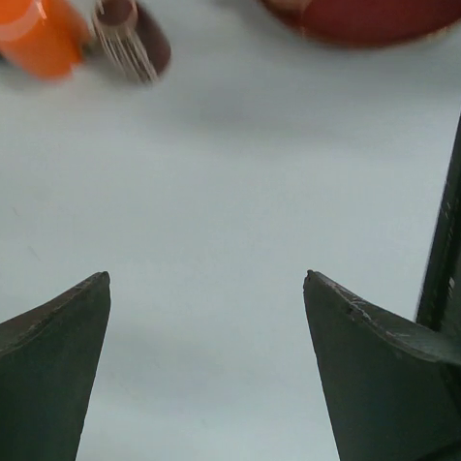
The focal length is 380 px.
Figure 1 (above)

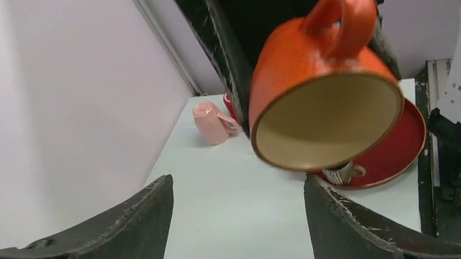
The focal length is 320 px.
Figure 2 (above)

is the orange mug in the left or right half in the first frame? left
